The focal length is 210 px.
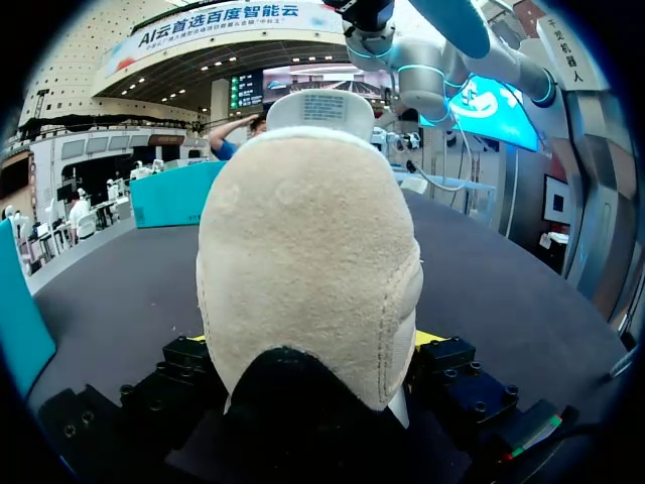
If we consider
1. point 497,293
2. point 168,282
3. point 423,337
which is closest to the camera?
point 423,337

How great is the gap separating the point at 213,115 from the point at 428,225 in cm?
818.8

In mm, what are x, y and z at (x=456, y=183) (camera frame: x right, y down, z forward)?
(1459, -690, 1883)

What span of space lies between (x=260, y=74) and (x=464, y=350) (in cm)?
779.3

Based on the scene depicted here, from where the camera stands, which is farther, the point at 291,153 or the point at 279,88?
the point at 279,88

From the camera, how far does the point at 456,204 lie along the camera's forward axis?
3.36 metres

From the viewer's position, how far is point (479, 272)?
0.21 m

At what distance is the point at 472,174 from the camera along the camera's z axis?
9.545 ft

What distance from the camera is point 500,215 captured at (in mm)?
1361

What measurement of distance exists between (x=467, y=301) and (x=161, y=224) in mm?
632

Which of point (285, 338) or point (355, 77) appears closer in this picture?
point (285, 338)

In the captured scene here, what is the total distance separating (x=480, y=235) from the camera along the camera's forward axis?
338mm

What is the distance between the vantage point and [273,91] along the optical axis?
5309 mm

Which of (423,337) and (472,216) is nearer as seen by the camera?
(423,337)

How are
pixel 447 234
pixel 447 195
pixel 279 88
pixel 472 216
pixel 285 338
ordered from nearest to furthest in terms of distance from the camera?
pixel 285 338, pixel 447 234, pixel 472 216, pixel 447 195, pixel 279 88

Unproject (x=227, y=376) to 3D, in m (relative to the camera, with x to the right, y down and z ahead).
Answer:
(-0.030, 0.041, 0.054)

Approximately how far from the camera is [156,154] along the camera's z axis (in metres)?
4.91

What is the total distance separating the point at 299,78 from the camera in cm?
502.9

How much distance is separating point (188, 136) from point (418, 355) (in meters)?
8.80

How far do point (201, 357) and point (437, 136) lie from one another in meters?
4.90

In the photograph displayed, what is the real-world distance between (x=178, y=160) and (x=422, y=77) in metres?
7.07

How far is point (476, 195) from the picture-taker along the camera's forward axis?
2345mm

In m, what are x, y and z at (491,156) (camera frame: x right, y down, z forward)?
(2.641, -1.397, 2.275)
